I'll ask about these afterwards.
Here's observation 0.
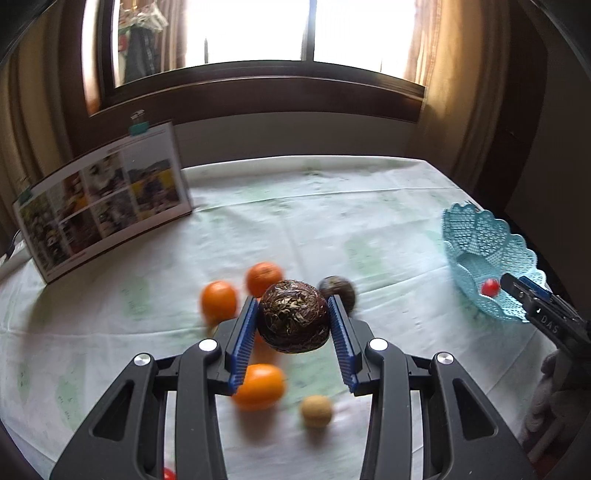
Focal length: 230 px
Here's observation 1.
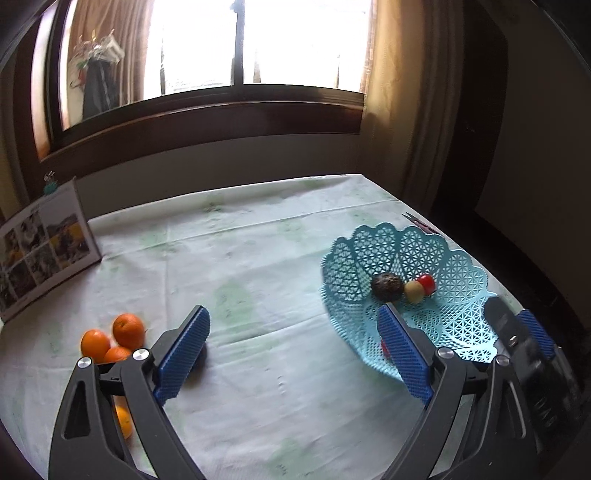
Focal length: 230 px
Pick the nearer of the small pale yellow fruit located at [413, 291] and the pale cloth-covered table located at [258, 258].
the small pale yellow fruit
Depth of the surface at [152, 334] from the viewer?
about 19.7 cm
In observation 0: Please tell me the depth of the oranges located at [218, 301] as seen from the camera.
about 18.8 cm
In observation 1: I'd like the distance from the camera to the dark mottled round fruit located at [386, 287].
about 23.7 cm
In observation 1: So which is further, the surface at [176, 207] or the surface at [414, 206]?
the surface at [414, 206]
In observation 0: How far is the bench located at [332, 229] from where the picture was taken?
about 30.5 cm
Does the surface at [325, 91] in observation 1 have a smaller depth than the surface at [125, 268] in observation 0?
no
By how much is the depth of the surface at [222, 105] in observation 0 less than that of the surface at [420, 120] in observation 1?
9.3 cm
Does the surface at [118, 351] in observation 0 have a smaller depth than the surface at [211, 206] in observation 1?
yes
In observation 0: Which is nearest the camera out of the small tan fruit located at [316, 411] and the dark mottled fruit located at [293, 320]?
the dark mottled fruit
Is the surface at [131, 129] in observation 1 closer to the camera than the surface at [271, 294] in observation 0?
no
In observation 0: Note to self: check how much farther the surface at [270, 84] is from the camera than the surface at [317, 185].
about 16.4 cm
